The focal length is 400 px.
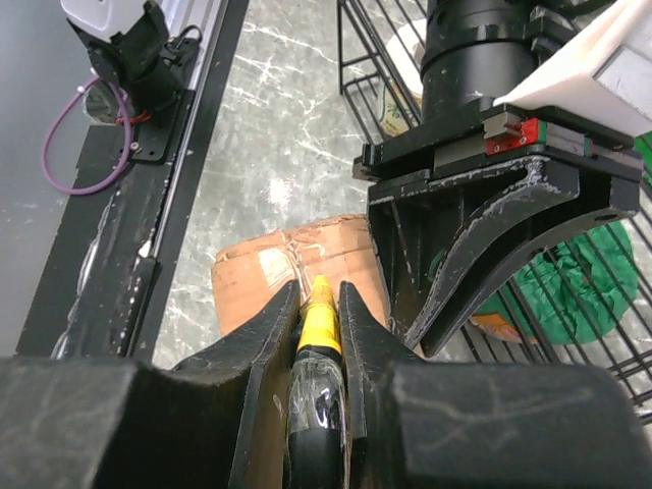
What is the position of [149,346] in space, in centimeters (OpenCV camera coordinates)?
(-20.4, 11.6, 44.0)

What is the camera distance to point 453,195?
16.2 cm

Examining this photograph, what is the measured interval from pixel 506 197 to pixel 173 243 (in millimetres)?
424

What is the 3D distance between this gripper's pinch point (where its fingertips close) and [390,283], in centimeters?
7.2

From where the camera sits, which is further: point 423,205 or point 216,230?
point 216,230

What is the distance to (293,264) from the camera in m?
0.220

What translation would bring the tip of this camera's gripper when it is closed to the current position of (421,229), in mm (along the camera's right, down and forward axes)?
(47, -24, 42)

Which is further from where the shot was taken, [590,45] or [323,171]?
[323,171]

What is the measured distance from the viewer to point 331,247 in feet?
0.731

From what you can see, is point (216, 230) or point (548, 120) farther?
point (216, 230)

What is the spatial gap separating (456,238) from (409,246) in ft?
0.124

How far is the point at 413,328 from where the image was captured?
195mm

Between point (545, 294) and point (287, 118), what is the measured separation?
0.371 meters

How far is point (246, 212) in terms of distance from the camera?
18.97 inches

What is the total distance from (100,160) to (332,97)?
31.1 cm

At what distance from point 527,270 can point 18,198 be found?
1.916 ft

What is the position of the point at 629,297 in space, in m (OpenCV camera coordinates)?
(0.216, 0.041, 0.289)

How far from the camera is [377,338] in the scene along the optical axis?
9.0 centimetres

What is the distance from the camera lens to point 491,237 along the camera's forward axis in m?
0.157

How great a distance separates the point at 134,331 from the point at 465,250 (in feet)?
1.340

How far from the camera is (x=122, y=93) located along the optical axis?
1.698 ft

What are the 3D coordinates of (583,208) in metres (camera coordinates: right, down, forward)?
(0.091, -0.012, 0.145)

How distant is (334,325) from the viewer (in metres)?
0.109

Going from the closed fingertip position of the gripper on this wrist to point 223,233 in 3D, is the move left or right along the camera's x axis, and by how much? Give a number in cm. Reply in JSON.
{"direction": "left", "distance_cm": 12.5}

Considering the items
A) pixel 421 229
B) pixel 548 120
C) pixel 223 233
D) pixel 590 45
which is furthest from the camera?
pixel 223 233

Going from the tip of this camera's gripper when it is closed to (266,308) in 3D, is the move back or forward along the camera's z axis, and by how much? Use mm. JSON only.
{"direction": "back", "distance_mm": 35}

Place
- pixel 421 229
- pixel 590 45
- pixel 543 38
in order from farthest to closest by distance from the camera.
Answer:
pixel 421 229
pixel 543 38
pixel 590 45
